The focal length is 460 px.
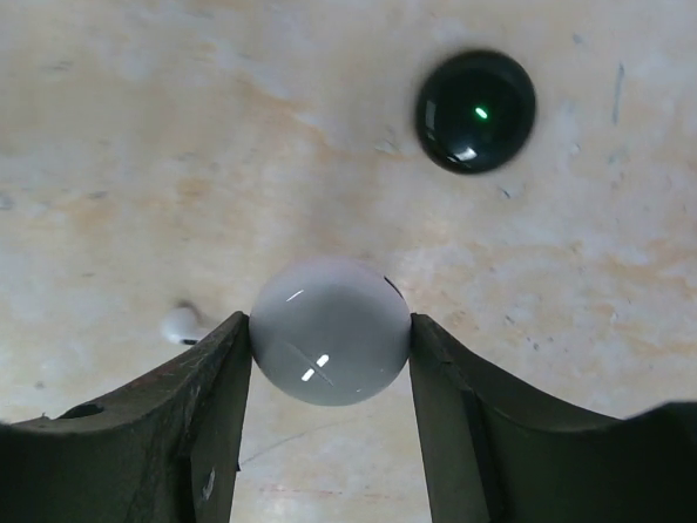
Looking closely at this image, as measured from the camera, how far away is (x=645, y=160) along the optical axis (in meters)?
0.203

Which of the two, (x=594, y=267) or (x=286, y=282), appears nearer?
(x=286, y=282)

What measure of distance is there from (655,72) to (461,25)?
86mm

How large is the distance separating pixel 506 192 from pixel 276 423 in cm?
15.8

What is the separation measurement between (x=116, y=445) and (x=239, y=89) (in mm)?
166

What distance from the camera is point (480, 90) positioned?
0.572 feet

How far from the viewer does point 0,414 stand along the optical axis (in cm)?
22.7

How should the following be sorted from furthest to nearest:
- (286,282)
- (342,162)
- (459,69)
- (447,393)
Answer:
(342,162), (459,69), (286,282), (447,393)

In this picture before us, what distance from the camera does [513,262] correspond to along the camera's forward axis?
21.3cm

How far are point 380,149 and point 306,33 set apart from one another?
0.183ft

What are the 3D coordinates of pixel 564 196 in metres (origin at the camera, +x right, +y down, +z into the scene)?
(0.098, -0.029, 0.206)

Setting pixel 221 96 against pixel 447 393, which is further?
pixel 221 96

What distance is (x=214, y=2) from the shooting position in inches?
7.18

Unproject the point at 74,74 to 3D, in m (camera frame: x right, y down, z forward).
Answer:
(-0.114, -0.078, 0.188)

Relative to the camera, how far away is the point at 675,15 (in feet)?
0.618

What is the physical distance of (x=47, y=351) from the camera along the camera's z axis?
21.9cm

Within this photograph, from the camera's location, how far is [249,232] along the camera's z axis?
207 mm

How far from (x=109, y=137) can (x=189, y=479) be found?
16.3 centimetres

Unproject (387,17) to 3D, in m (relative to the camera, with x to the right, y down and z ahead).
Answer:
(0.016, -0.100, 0.186)

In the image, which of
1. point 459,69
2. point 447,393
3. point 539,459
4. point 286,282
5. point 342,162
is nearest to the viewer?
point 539,459

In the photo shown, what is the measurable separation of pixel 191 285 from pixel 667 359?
0.236 m

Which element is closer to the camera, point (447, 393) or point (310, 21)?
point (447, 393)

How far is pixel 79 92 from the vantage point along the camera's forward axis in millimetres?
190
